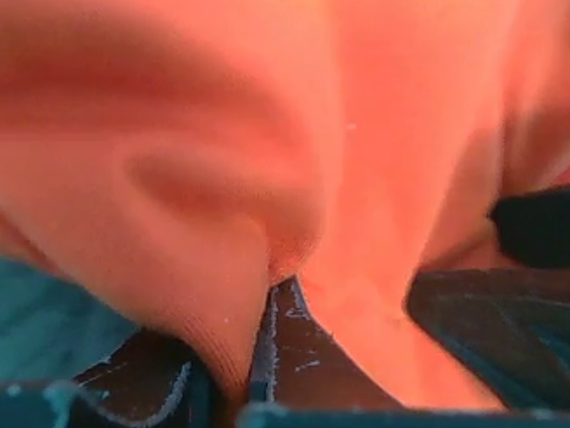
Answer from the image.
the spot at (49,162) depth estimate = 0.109 m.
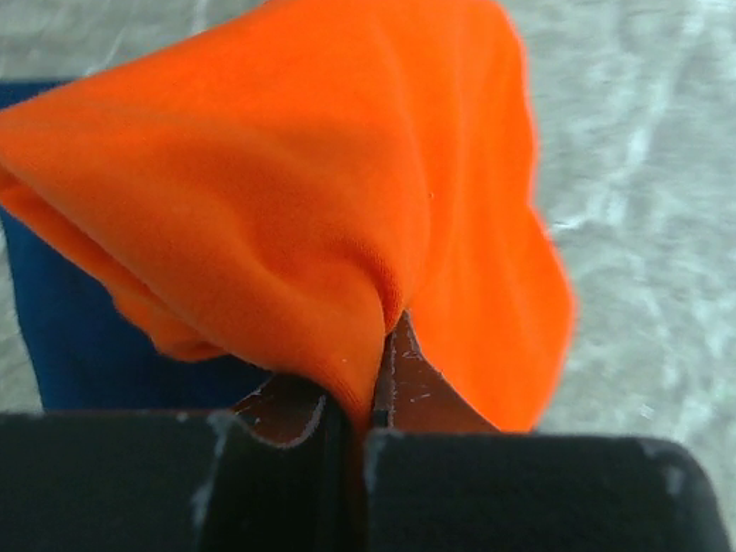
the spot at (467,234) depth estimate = 0.217 m.
